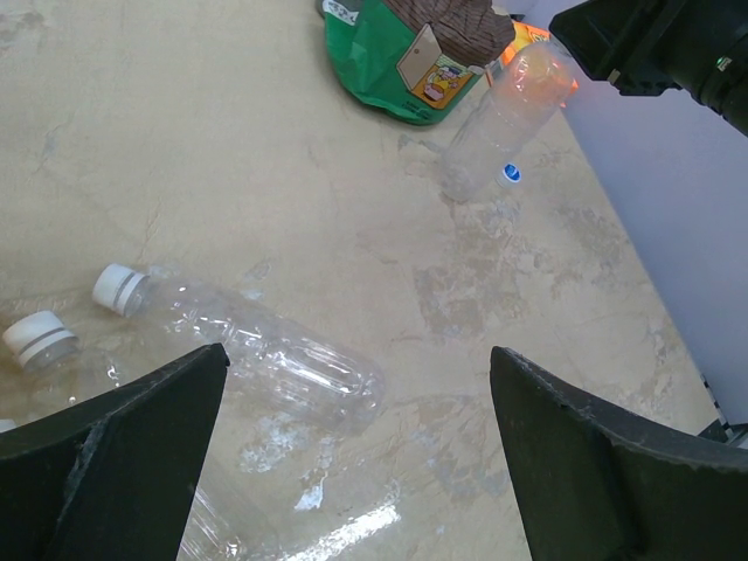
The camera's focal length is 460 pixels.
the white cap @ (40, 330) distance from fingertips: 23 cm.
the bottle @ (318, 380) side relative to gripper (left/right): Left.
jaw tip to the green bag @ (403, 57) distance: 41 cm.
